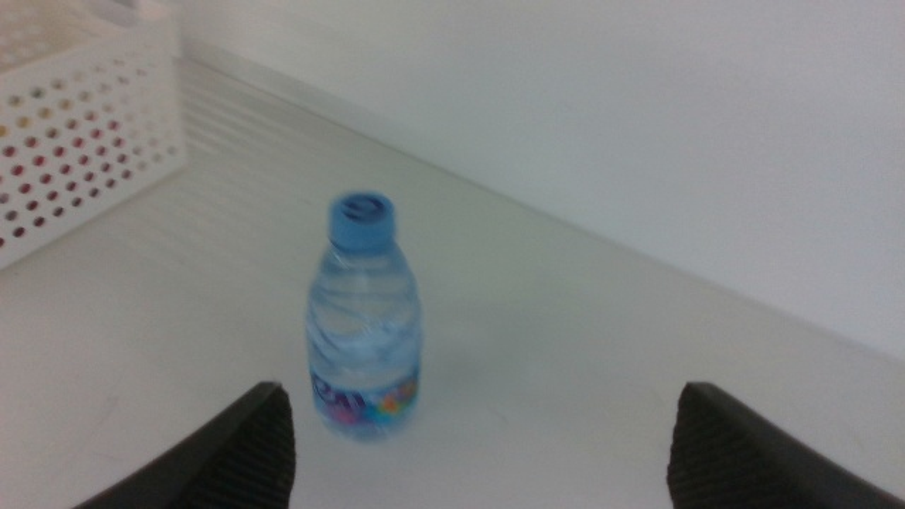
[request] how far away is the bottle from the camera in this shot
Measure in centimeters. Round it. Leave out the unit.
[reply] 32
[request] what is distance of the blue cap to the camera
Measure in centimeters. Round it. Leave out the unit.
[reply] 29
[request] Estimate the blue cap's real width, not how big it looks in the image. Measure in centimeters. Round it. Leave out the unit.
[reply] 3
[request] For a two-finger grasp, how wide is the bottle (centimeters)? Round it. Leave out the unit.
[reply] 6
